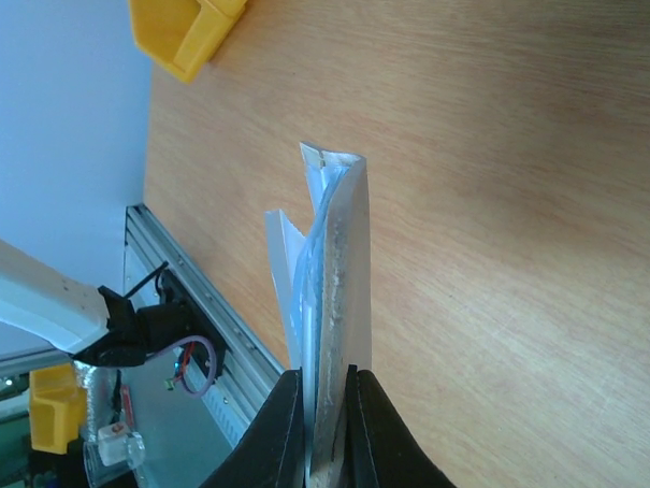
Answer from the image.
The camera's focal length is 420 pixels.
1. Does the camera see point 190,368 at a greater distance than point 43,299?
yes
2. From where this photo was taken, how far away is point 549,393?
about 8.9 inches
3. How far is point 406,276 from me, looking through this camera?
about 11.6 inches
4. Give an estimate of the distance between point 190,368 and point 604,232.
about 21.6 inches
